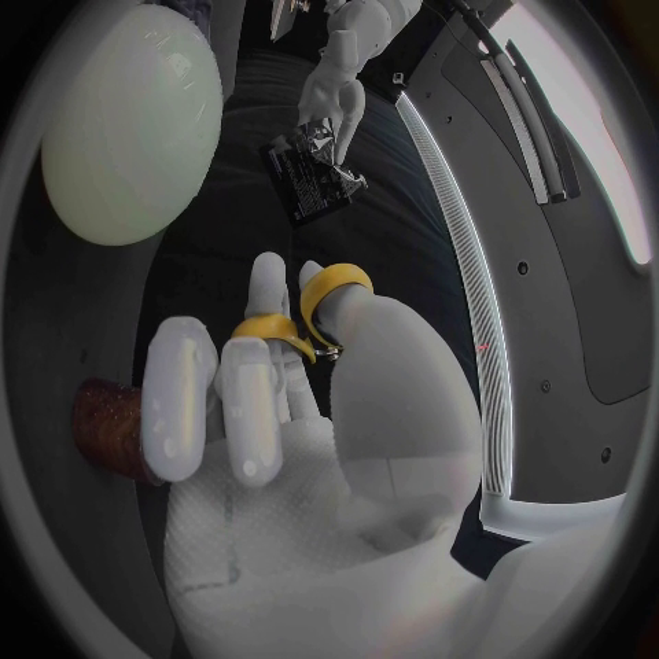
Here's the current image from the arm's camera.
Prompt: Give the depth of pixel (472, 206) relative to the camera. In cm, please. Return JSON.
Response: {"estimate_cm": 106.4}

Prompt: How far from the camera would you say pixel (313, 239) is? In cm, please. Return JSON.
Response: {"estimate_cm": 74.5}

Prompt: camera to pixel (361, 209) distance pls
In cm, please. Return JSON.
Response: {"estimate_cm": 91.8}

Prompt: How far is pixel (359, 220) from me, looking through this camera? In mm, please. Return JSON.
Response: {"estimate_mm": 890}

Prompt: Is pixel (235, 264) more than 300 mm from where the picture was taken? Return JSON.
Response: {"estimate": true}

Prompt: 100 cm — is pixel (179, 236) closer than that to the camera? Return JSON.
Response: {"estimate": true}

